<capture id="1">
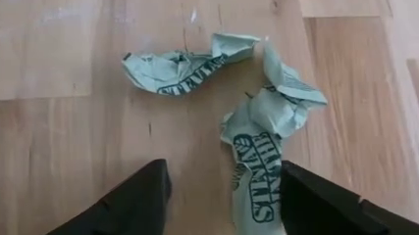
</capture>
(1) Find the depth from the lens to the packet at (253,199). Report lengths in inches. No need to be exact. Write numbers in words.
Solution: four inches
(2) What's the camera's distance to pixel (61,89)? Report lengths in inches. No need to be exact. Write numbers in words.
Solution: four inches
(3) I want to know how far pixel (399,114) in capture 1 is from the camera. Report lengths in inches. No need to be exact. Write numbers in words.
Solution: five inches
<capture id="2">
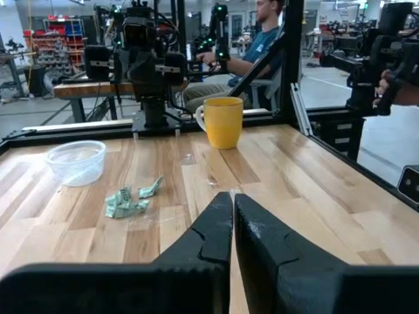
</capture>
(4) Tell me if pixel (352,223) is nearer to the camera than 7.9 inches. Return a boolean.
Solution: false
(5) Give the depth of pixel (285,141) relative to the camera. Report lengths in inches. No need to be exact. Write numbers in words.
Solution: twenty-six inches
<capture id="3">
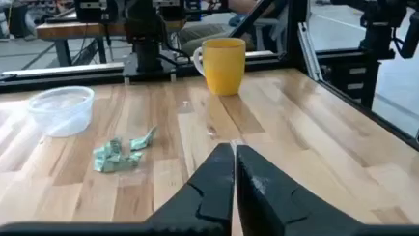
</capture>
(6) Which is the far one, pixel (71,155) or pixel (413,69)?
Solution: pixel (413,69)
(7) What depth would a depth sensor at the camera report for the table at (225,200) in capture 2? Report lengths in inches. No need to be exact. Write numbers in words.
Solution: four inches
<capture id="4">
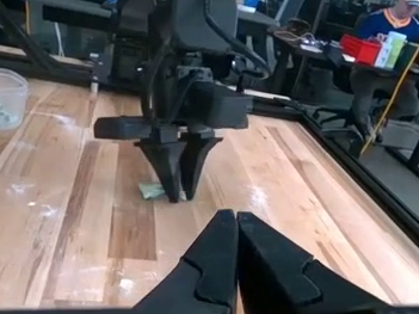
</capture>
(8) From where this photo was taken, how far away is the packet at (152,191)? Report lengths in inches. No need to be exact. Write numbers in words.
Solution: seventeen inches
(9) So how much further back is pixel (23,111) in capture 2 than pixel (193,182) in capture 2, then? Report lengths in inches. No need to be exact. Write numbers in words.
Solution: one hundred thirty-six inches
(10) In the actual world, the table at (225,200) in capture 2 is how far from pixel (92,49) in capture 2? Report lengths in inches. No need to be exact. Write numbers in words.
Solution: twenty-one inches
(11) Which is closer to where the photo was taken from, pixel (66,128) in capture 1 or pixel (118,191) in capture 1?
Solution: pixel (118,191) in capture 1
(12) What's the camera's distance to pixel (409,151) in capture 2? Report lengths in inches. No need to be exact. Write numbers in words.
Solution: ninety-seven inches
